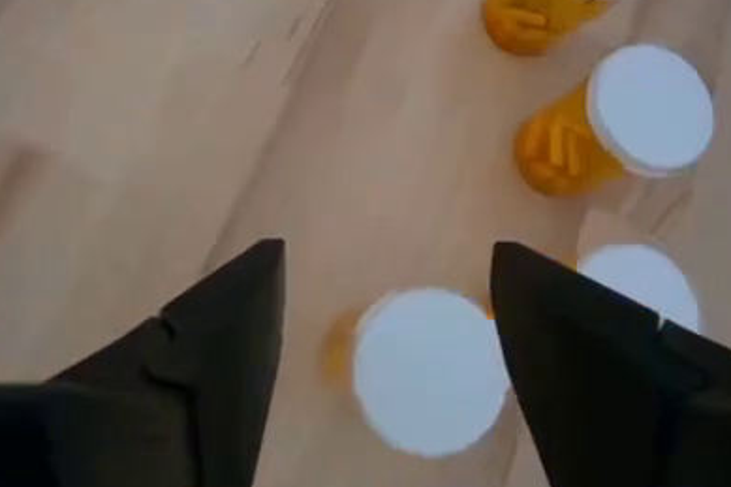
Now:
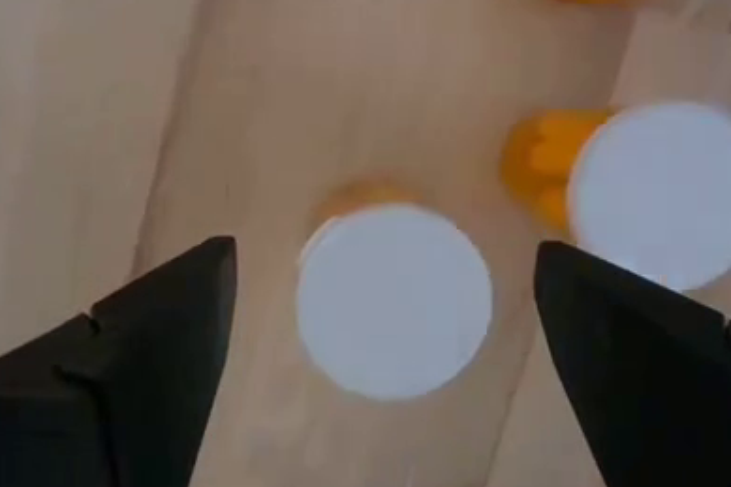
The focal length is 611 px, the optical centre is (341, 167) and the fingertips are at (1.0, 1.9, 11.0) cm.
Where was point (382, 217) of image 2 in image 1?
[418, 297]
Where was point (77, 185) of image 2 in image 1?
[134, 260]
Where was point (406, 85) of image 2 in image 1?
[418, 233]
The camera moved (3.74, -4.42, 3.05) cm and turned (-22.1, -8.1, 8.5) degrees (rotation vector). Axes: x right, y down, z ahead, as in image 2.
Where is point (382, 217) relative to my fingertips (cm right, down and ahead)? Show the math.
Same point in image 1: (418, 297)
Lens distortion: small
With the camera's turn undone = (418, 297) rotated by (22.1, 8.1, -8.5) degrees = (510, 39)
Disparity in y = 39 - 217 = -178 px
Pixels from centre = 39 - 167 = -128 px
Depth = (focal length × move down - pixels from centre × move ahead) / disparity = (611 × (-4.42) - (-128) × 3.05) / (-178) = (-2700.62 - (-390.4)) / (-178) = -2310.22 / (-178) = 13.0 cm
Right of the camera = (x - centre x) × depth / focal length = (382 - 341) × 13.0 / 611 = 0.9 cm
Down from the camera = (y - centre y) × depth / focal length = (217 - 167) × 13.0 / 611 = 1.1 cm
Offset = (right, down, depth) - fingertips = (0.9, 1.1, 13.0) - (1.0, 1.9, 11.0) = (-0.1, -0.8, 2.0) cm
Between the fingers? no
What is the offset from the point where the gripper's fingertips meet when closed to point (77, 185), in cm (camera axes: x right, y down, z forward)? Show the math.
Same point in image 1: (134, 260)
Lens distortion: small
With the camera's turn undone = (134, 260) rotated by (22.1, 8.1, -8.5) degrees = (224, 45)
Disparity in x = 224 - 77 = 147 px
Pixels from centre = 224 - 341 = -117 px
Depth = (focal length × move right - pixels from centre × move ahead) / disparity = (611 × 3.74 - (-117) × 3.05) / 147 = (2285.14 - (-356.85)) / 147 = 2641.99 / 147 = 18.0 cm
Right of the camera = (x - centre x) × depth / focal length = (77 - 341) × 18.0 / 611 = -7.8 cm
Down from the camera = (y - centre y) × depth / focal length = (185 - 167) × 18.0 / 611 = 0.5 cm
Offset = (right, down, depth) - fingertips = (-7.8, 0.5, 18.0) - (1.0, 1.9, 11.0) = (-8.8, -1.4, 7.0) cm
Between the fingers? no
